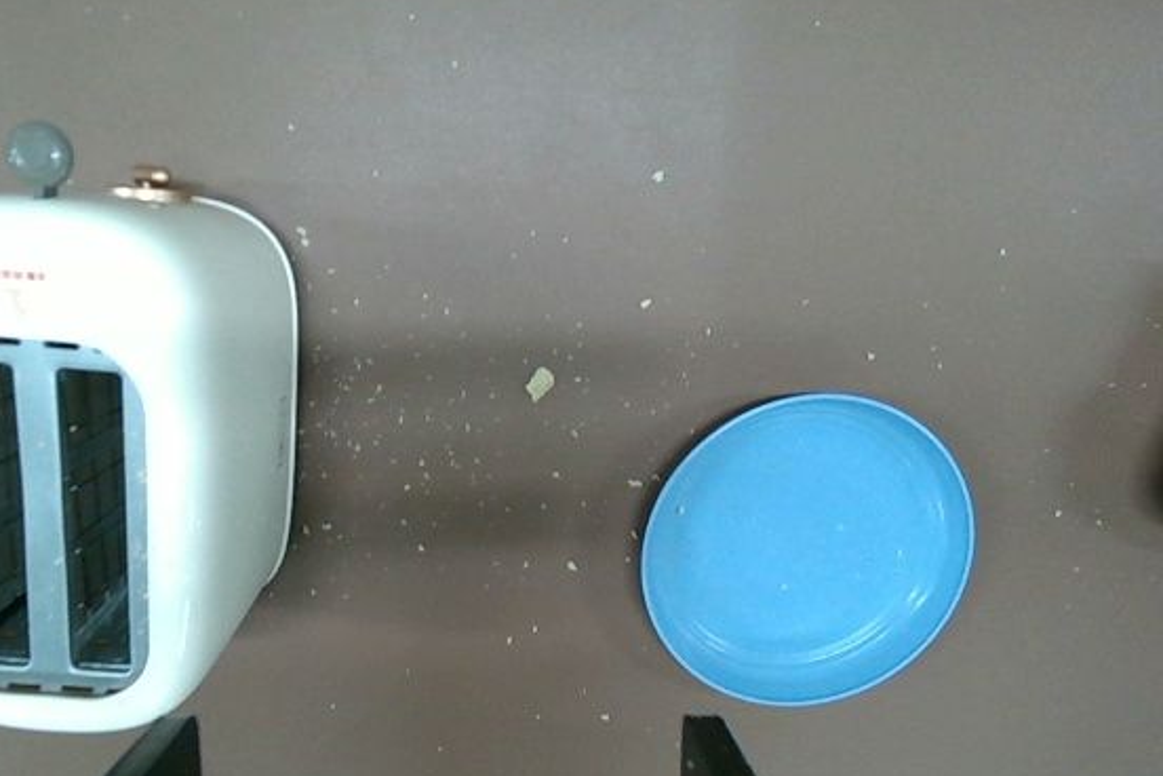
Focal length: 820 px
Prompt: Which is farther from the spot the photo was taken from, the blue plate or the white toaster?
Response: The blue plate

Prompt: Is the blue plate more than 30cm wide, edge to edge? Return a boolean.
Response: False

